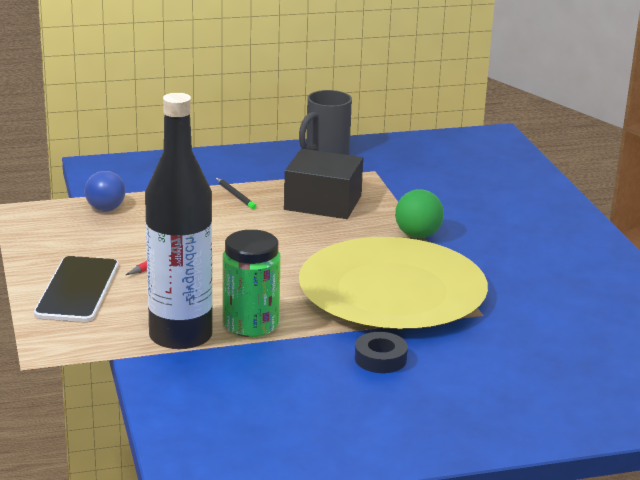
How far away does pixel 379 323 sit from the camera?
1.668 metres

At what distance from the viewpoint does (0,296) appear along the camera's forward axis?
139.59 inches

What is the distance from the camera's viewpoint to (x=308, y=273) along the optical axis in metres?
1.775

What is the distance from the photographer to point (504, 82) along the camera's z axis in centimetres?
503.6

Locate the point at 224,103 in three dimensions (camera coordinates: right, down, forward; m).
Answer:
(-0.159, -0.227, 2.303)

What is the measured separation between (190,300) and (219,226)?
0.327 meters

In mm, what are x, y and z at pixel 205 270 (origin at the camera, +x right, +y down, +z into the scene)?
(-132, 35, 1601)

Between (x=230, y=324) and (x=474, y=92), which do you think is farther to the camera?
(x=474, y=92)

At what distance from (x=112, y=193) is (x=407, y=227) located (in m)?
0.410

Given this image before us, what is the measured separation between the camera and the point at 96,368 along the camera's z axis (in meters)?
2.469

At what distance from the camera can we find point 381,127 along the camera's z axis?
2.400 metres

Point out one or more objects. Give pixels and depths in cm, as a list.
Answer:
- pen [237, 194]: 199.4 cm

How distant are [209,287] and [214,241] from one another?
26.3 centimetres

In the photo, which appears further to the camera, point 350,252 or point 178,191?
point 350,252

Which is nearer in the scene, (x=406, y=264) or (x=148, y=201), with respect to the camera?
(x=148, y=201)

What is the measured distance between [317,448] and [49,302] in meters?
0.430

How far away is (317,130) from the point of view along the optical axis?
2104 millimetres

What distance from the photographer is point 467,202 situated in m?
2.013
